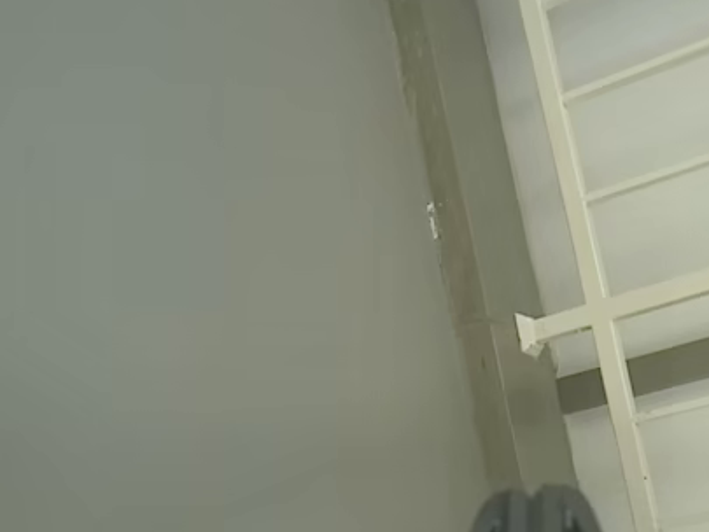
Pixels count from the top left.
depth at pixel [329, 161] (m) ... 1.21
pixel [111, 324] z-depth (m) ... 0.83
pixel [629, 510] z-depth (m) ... 1.23
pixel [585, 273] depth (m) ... 1.27
